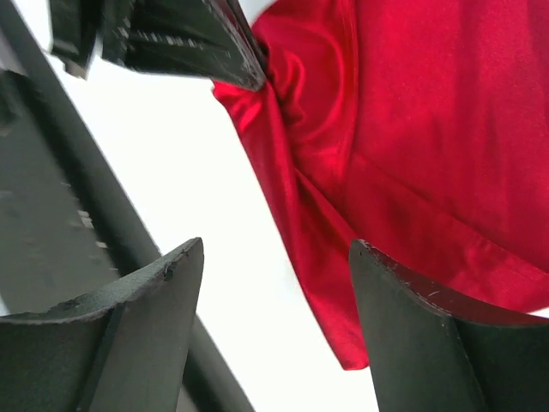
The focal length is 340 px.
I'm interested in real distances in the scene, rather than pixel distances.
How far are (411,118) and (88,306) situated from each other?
205 millimetres

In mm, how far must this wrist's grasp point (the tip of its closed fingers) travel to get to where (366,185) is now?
98

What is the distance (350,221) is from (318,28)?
0.418 ft

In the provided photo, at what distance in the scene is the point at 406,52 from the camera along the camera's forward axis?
215mm

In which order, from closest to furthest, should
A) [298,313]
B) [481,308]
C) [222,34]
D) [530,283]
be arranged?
[481,308], [222,34], [530,283], [298,313]

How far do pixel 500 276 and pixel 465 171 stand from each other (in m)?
0.07

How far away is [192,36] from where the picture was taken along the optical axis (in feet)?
0.57

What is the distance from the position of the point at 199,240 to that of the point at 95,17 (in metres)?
0.11

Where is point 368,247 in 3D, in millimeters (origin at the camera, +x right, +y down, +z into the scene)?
(34, 16, 131)

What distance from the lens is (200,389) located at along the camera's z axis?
0.26 meters

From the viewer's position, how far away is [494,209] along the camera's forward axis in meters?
0.20

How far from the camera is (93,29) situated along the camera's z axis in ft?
0.50

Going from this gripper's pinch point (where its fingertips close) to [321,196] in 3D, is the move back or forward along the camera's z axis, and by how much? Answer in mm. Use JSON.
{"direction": "forward", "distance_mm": 73}

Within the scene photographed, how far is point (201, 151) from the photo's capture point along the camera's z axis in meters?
0.25

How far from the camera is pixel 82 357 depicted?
6.1 centimetres

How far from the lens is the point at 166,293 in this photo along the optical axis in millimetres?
104

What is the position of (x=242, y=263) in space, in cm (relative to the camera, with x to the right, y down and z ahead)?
(-2.8, 4.2, 25.0)

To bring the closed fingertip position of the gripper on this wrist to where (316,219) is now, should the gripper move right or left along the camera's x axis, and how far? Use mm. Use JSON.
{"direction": "right", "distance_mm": 25}

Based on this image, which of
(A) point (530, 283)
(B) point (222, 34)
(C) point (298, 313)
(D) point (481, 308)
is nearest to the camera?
(D) point (481, 308)

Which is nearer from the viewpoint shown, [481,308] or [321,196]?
[481,308]

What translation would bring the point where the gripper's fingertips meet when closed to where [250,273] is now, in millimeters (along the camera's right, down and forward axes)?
(-20, 32, 100)

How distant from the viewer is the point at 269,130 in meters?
0.22

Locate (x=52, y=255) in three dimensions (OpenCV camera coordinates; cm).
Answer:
(-18.7, 4.1, 27.6)

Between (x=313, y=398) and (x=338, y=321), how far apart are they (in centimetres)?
7.0

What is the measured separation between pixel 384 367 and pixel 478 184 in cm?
15.1

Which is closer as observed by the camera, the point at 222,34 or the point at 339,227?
the point at 222,34
